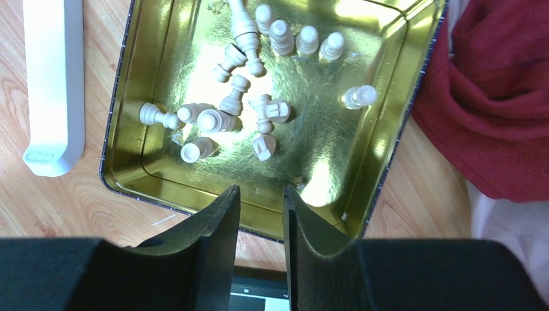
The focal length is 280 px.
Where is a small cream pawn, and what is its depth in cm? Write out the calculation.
Position in the image: (151, 116)
Edges: (140, 112), (180, 122)
Size in pixels = sqrt((180 - 140)^2 + (122 - 112)^2) = 41 px
True size: about 2.9 cm
Depth = focal length * true size / size in pixels = 280 * 2.9 / 41 = 19.8 cm
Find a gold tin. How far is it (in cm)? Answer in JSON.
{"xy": [338, 142], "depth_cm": 21.4}
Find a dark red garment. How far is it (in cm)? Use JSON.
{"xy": [481, 110], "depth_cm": 14.3}
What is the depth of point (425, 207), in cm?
22.0
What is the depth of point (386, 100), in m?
0.199
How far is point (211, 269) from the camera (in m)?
0.079
